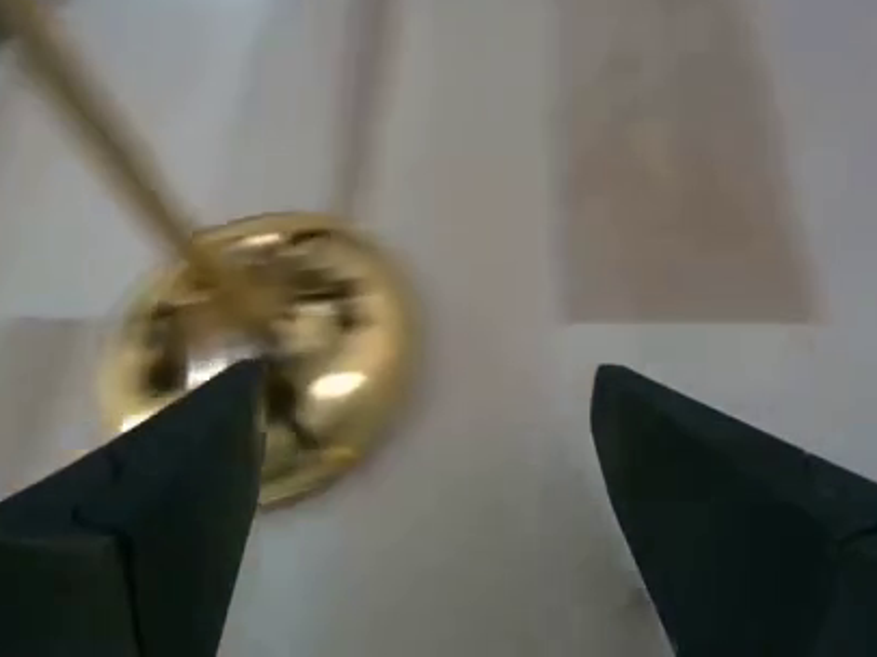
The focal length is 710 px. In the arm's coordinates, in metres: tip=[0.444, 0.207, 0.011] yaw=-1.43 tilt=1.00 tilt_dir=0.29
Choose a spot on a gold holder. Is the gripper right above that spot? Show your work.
Gold holder: at (281, 290)
Spot straight below the gripper: (450, 442)
Gap right in the picture ~ -0.030 m
Gap up in the picture ~ 0.031 m
Picture right, in the arm's axes = (cos(yaw), sin(yaw)) = (cos(-1.43), sin(-1.43)) = (0.140, -0.990)
Picture up, in the arm's axes = (-sin(yaw), cos(yaw)) = (0.990, 0.140)
Move = gap right * picture right + gap up * picture up = -0.030 * (0.140, -0.990) + 0.031 * (0.990, 0.140) = (0.026, 0.034) m
New position = tip + move = (0.444, 0.207) + (0.026, 0.034) = (0.470, 0.241) m
Length of the move = sqrt(0.026**2 + 0.034**2) = 0.043 m
Lined up (within 0.02 m)? 0.043 >= 0.02, so no
